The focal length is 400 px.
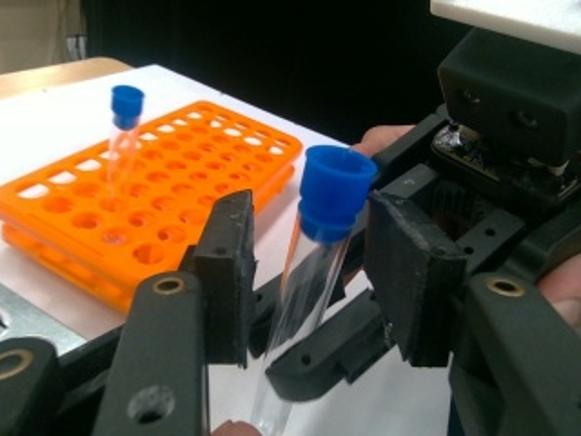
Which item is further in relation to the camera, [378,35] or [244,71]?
[244,71]

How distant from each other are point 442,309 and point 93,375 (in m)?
0.066

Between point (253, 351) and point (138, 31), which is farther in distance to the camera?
point (138, 31)

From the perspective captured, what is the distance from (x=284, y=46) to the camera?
3.700 feet

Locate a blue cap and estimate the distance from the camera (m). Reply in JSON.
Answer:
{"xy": [334, 191], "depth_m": 0.088}

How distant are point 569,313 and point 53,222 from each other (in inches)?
9.51

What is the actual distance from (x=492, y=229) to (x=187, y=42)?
1.356 m

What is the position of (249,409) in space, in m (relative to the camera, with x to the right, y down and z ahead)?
(-0.023, 0.106, 0.215)

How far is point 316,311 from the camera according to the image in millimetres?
108

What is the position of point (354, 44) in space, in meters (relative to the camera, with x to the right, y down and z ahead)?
(0.166, -0.450, 1.031)

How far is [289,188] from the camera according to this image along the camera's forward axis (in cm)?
41.2

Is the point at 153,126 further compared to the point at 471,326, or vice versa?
the point at 153,126

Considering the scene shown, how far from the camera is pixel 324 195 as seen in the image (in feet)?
0.293

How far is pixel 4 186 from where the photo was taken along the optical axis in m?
0.232

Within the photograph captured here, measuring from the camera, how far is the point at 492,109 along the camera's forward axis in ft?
0.416

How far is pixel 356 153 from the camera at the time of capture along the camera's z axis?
0.096 meters

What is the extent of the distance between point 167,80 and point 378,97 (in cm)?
66.2

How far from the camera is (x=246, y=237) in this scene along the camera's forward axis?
8.9cm
